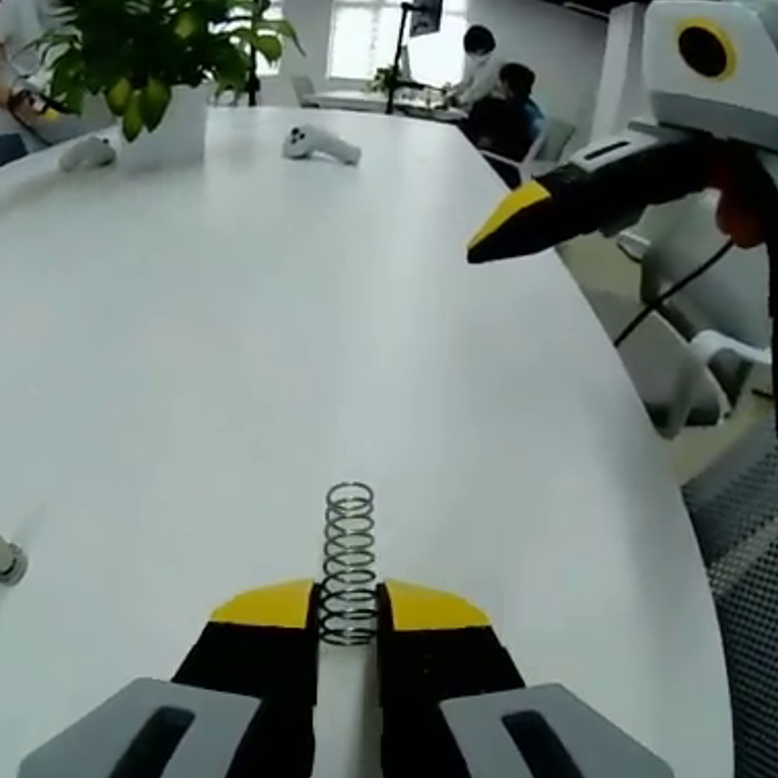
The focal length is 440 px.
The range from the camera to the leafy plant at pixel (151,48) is 39.4 centimetres.
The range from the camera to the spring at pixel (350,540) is 14.3 centimetres.
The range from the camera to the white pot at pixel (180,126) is 52.4 centimetres.
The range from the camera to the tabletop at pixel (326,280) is 28.7 centimetres.
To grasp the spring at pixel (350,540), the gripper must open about 1.8 centimetres.
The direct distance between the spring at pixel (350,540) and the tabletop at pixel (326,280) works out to 19.0 centimetres.
